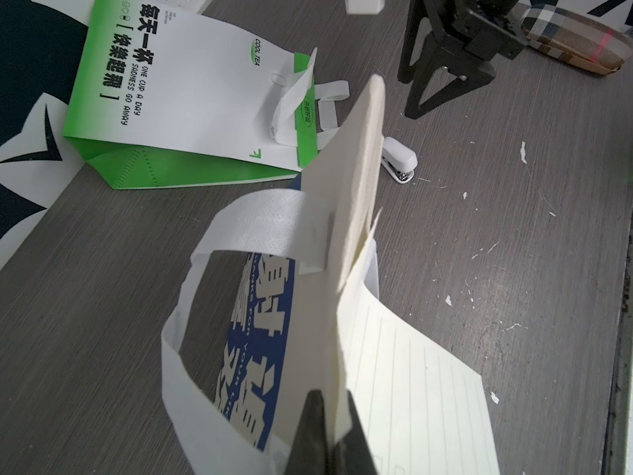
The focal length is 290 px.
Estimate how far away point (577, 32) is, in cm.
44.1
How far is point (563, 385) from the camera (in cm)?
32.2
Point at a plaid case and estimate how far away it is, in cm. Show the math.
Pixel: (574, 39)
Edge pixels: (523, 19), (626, 59)
Apparent size = √((626 - 523)² + (59 - 19)²) = 110 px
Physical size ≈ 16.0 cm
Depth = focal length × physical size / apparent size = 290 × 16.0 / 110 = 42.2 cm
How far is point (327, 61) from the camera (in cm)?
45.8
